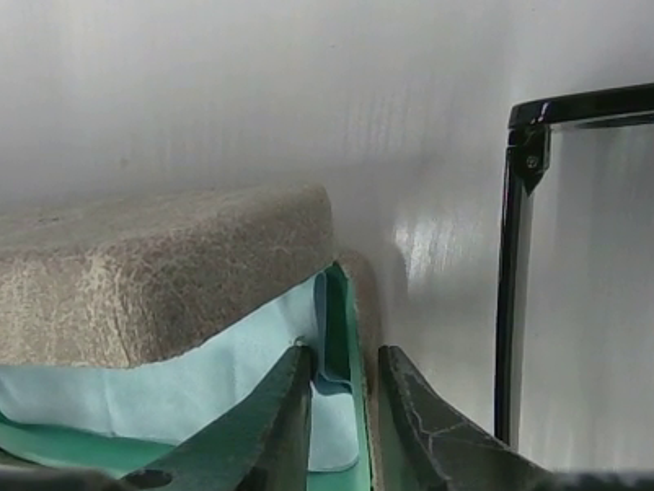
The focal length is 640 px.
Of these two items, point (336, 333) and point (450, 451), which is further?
point (336, 333)

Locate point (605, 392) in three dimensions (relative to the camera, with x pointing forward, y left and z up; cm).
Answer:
(13.9, -6.3, -3.3)

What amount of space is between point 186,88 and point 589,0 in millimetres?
100

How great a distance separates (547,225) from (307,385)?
0.206ft

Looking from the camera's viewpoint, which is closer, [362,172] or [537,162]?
[537,162]

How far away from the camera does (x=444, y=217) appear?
14.8cm

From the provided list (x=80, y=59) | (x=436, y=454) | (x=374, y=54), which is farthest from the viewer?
(x=80, y=59)

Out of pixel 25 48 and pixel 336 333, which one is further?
pixel 25 48

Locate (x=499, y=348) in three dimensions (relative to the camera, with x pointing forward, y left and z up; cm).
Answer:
(14.4, -4.0, -2.4)

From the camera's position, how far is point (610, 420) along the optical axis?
0.457 feet

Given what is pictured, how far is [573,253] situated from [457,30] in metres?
0.055

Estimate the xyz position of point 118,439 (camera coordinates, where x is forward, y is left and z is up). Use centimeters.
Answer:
(20.1, 6.6, -6.2)

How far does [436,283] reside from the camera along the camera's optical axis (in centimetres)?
15.1

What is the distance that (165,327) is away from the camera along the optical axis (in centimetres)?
9.0

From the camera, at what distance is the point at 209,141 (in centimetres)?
17.1

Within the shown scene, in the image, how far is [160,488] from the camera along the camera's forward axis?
0.224 feet

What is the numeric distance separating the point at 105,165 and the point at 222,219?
0.095m

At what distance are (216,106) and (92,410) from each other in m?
0.105

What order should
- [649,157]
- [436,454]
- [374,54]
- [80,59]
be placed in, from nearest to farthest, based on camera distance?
[436,454] → [649,157] → [374,54] → [80,59]

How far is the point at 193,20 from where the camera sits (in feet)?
0.547

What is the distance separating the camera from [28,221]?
144mm

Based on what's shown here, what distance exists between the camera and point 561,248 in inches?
5.42

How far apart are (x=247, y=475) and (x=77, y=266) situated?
3.8 cm
